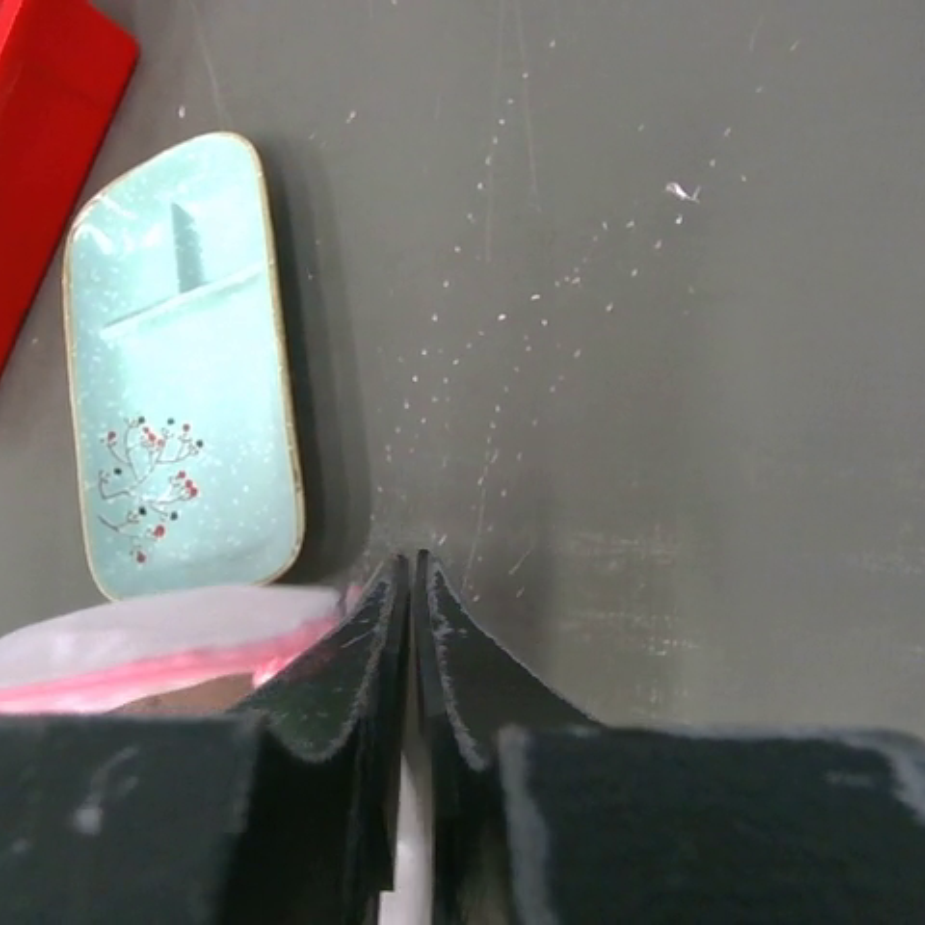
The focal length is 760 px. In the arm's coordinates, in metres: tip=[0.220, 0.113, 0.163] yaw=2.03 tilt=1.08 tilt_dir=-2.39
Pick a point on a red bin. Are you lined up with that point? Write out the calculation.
Red bin: pixel (18, 81)
Where the gripper would land if lowered straight down: (609, 571)
Error right in the image ≈ -0.269 m
Error up in the image ≈ 0.238 m
Image right, in the arm's axes = (cos(yaw), sin(yaw)) = (cos(2.03), sin(2.03)) = (-0.443, 0.896)
Image up, in the arm's axes = (-sin(yaw), cos(yaw)) = (-0.896, -0.443)
Move = error right × image right + error up × image up = -0.269 × (-0.443, 0.896) + 0.238 × (-0.896, -0.443) = (-0.094, -0.346) m
New position = tip + move = (0.220, 0.113) + (-0.094, -0.346) = (0.126, -0.233) m
Length of the move = √((-0.094)² + (-0.346)²) = 0.359 m
Lined up (within 0.02 m)? 0.359 ≥ 0.02, so no
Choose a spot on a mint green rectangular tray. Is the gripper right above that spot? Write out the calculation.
Mint green rectangular tray: pixel (189, 476)
Where the gripper would land if lowered straight down: (609, 571)
Error right in the image ≈ -0.203 m
Error up in the image ≈ 0.045 m
Image right, in the arm's axes = (cos(yaw), sin(yaw)) = (cos(2.03), sin(2.03)) = (-0.443, 0.896)
Image up, in the arm's axes = (-sin(yaw), cos(yaw)) = (-0.896, -0.443)
Move = error right × image right + error up × image up = -0.203 × (-0.443, 0.896) + 0.045 × (-0.896, -0.443) = (0.050, -0.202) m
New position = tip + move = (0.220, 0.113) + (0.050, -0.202) = (0.270, -0.089) m
Length of the move = √(0.050² + (-0.202)²) = 0.208 m
Lined up (within 0.02 m)? 0.208 ≥ 0.02, so no
